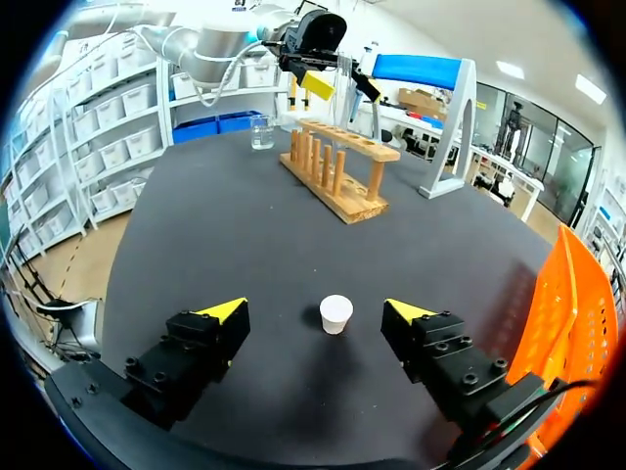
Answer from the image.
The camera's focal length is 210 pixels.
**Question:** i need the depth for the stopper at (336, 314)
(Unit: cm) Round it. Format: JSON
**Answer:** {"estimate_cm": 13}

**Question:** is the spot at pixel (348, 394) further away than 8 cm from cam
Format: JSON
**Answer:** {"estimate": true}

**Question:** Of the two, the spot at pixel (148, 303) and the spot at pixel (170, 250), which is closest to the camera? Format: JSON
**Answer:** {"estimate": "spot at pixel (148, 303)"}

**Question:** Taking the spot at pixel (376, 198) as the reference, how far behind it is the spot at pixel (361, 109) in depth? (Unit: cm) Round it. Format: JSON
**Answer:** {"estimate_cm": 197}

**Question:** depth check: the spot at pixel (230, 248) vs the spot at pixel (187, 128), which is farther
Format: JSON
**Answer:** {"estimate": "spot at pixel (187, 128)"}

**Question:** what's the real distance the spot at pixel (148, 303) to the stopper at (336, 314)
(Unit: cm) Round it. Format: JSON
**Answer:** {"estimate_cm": 17}

